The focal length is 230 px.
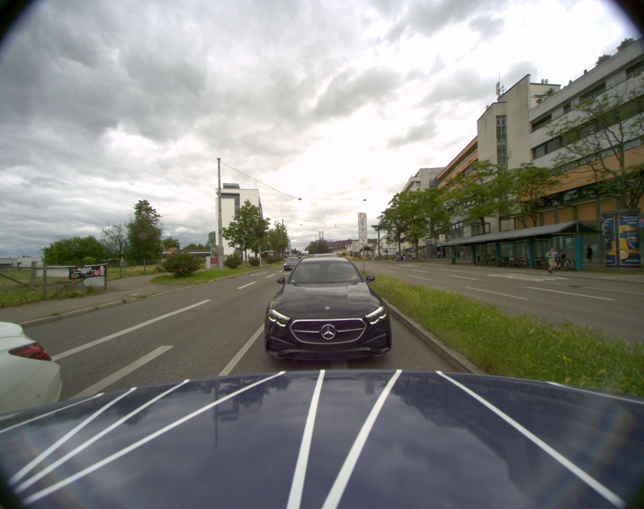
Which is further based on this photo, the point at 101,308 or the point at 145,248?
the point at 145,248

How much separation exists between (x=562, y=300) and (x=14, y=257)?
266 ft

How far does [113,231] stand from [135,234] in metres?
3.64

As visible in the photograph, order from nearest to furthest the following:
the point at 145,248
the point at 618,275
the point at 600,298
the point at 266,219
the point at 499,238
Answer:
the point at 600,298, the point at 618,275, the point at 499,238, the point at 266,219, the point at 145,248

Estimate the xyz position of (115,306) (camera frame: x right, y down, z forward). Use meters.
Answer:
(-7.30, 1.74, 7.96)

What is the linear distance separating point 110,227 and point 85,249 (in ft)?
22.7

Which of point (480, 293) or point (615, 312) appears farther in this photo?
point (480, 293)

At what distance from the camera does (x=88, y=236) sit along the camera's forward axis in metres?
40.7

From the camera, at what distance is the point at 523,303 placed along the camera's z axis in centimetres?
775

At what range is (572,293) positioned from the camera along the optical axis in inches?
389

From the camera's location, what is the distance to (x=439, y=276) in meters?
16.8

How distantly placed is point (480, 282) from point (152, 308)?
1620 cm

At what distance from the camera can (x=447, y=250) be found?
2019 inches

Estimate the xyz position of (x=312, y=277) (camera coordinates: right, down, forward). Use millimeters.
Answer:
(-302, 564, 6357)

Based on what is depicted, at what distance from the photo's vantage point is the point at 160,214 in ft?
183

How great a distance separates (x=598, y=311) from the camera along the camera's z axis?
668 cm

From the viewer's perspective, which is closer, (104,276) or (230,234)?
(104,276)

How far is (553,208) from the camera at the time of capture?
26.6m

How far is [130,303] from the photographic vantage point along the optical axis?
860 cm

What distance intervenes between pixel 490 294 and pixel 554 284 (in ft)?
23.1

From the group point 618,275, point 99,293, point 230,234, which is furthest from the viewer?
point 230,234

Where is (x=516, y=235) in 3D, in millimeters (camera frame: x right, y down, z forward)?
(16811, -1821, 19658)

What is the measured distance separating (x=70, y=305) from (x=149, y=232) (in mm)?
48899
